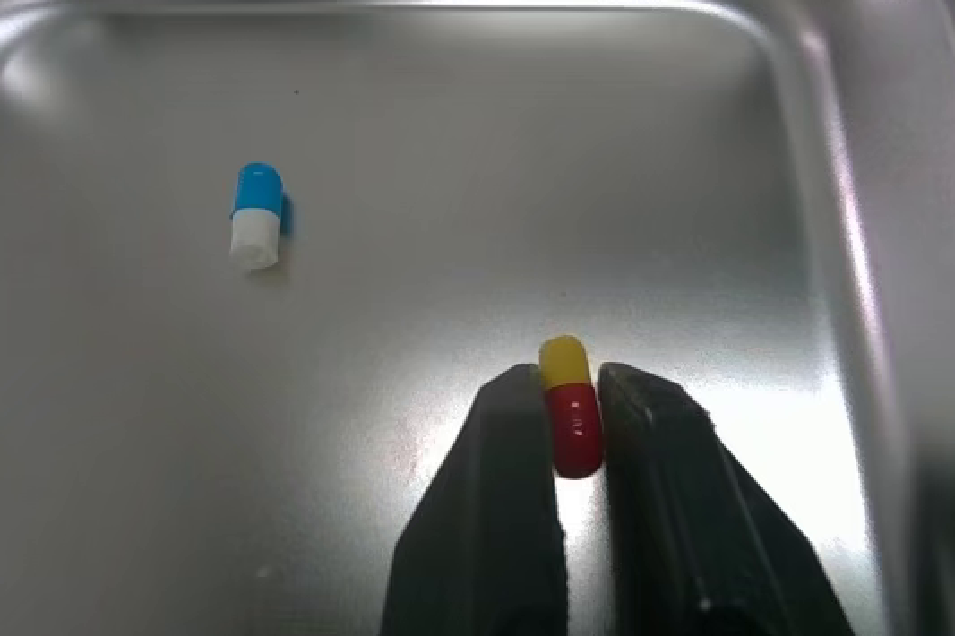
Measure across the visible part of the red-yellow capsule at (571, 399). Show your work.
Real span ≈ 2.1 cm
Edges: (561, 335), (583, 477)
Span in pixels = sqrt((583 - 561)^2 + (477 - 335)^2) = 144 px
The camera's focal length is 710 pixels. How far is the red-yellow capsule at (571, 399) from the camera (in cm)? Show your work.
Depth = focal length * real span / span in pixels = 710 * 2.1 / 144 = 10.4 cm
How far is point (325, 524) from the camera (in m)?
0.099
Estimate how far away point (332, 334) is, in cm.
11.3
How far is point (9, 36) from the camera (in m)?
0.142
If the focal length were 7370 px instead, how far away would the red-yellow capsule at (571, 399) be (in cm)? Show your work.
Depth = focal length * real span / span in pixels = 7370 * 2.1 / 144 = 107.5 cm
